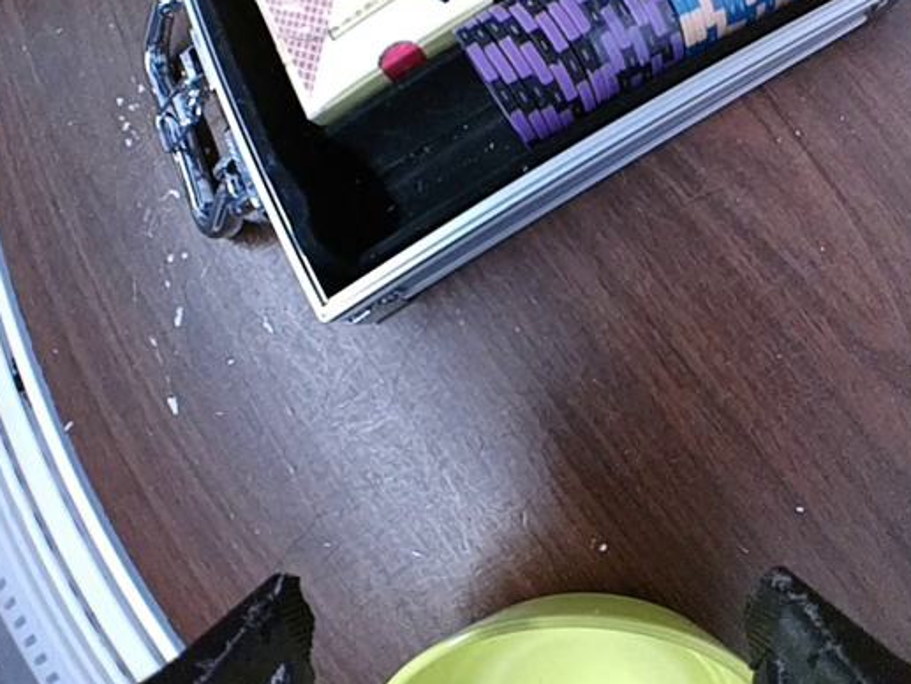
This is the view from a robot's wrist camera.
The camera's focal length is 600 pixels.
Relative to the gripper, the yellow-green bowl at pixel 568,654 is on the right.
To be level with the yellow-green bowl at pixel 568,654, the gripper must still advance 4.0 cm.
